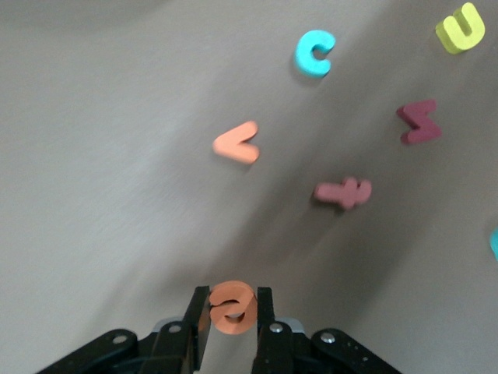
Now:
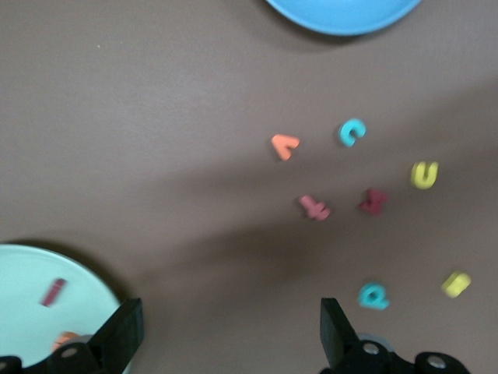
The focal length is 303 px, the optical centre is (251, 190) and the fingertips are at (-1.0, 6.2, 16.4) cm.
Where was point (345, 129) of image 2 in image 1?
[303, 57]
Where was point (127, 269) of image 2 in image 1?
out of view
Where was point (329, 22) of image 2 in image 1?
out of view
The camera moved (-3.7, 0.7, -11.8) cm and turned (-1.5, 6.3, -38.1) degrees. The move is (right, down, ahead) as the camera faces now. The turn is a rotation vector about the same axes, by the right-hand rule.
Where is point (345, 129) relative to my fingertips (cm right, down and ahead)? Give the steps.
Same point in image 1: (303, 57)
Lens distortion: small
With the camera's turn undone = (303, 57) rotated by (1.5, -6.3, 38.1) degrees = (344, 101)
Parallax in y = 101 - 129 = -28 px
Pixels from centre = 101 - 190 = -89 px
Depth = (focal length * move down - pixels from centre * move ahead) / parallax = (303 * 0.7 - (-89) * (-11.8)) / (-28) = (212.1 - 1050.2) / (-28) = -838.1 / (-28) = 29.9 cm
Right of the camera = (x - centre x) * depth / focal length = (345 - 251) * 29.9 / 303 = 9.3 cm
Down from the camera = (y - centre y) * depth / focal length = (129 - 190) * 29.9 / 303 = -6.0 cm
Offset = (right, down, depth) - fingertips = (9.3, -6.0, 29.9) - (-1.0, 6.2, 16.4) = (10.3, -12.2, 13.5) cm
Is that point where the fingertips would close? no
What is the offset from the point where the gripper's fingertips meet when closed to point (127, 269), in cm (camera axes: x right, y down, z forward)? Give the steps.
Same point in image 1: out of view, so can't triangulate
Depth: about 29.8 cm
Right of the camera: about -12.3 cm
Down from the camera: about 7.9 cm
Offset = (right, down, depth) - fingertips = (-12.3, 7.9, 29.8) - (-1.0, 6.2, 16.4) = (-11.3, 1.7, 13.4) cm
Is that point where the fingertips would close? no
